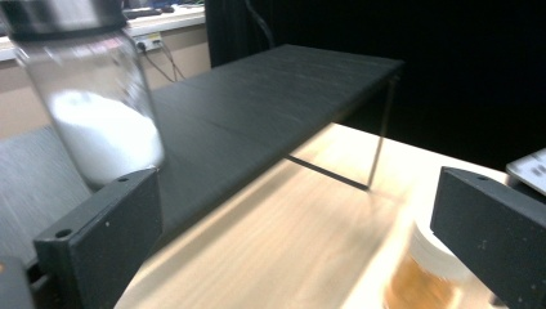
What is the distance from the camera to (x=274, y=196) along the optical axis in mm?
496

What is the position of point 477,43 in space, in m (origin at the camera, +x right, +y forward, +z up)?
(0.490, 0.666, 0.269)

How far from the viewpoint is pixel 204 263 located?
38.5cm

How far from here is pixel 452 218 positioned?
3.33 inches

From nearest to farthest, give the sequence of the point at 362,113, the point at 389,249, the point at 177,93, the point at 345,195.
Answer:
1. the point at 177,93
2. the point at 389,249
3. the point at 345,195
4. the point at 362,113

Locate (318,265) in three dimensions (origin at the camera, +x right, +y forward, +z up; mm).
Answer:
(61, 377, -150)

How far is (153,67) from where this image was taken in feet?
5.278

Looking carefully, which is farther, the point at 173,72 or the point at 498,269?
the point at 173,72

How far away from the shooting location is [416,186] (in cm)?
50.5

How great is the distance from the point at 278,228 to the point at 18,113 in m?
1.395

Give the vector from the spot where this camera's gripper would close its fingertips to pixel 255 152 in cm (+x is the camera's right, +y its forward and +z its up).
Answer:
(-2.3, 10.5, 0.9)

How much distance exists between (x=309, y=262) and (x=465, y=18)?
682 mm

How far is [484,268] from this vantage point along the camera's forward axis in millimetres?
74

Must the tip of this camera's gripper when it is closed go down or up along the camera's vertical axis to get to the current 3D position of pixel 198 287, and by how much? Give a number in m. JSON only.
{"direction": "down", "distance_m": 0.163}

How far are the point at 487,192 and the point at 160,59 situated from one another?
1797 mm

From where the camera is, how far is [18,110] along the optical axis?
1.207 meters

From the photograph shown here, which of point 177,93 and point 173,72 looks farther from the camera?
point 173,72

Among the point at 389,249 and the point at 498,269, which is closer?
the point at 498,269

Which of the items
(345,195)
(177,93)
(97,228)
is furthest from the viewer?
(345,195)

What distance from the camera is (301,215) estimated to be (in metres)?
0.454

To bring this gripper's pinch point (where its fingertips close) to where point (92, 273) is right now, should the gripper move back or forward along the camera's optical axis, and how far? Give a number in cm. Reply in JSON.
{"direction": "back", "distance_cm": 5.5}

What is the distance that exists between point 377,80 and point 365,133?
0.339m

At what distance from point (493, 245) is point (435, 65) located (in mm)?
806

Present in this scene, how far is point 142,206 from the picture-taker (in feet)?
0.260

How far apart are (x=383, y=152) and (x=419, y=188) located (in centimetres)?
12.3

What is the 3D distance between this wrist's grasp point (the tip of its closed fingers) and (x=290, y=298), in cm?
28.3

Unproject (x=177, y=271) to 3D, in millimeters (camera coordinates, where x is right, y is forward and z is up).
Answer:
(-130, 376, -157)
